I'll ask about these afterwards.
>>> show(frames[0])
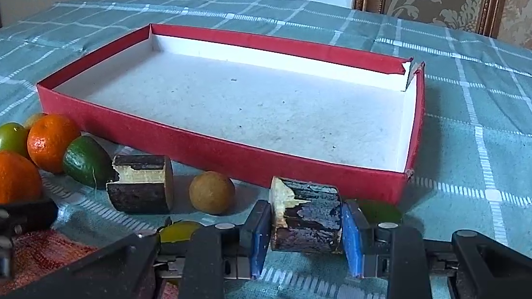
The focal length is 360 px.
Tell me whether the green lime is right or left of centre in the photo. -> left
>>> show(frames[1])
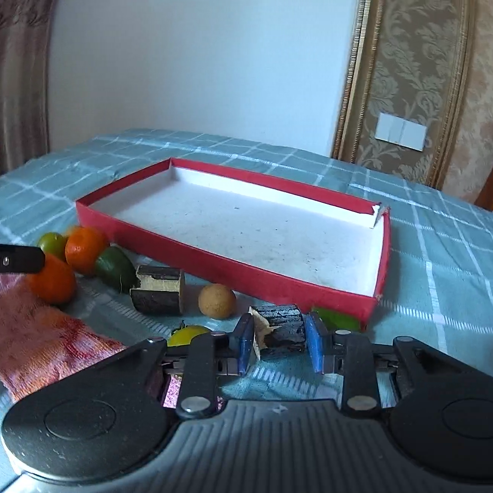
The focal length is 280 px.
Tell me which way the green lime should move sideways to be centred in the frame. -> left
